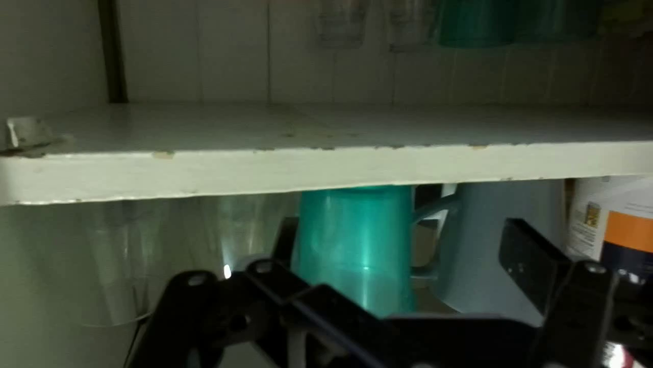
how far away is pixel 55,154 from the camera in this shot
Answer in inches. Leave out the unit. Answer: 6.0
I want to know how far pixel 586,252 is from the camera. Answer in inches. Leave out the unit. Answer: 13.9
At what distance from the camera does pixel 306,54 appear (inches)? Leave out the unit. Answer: 18.2
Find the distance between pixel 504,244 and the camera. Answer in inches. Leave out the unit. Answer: 6.2
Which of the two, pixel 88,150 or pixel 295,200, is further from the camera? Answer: pixel 295,200
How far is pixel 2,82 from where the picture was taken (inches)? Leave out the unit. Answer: 8.7
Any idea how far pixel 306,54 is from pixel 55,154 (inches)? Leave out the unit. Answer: 14.0
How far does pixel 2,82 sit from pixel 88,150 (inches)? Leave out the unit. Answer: 4.6
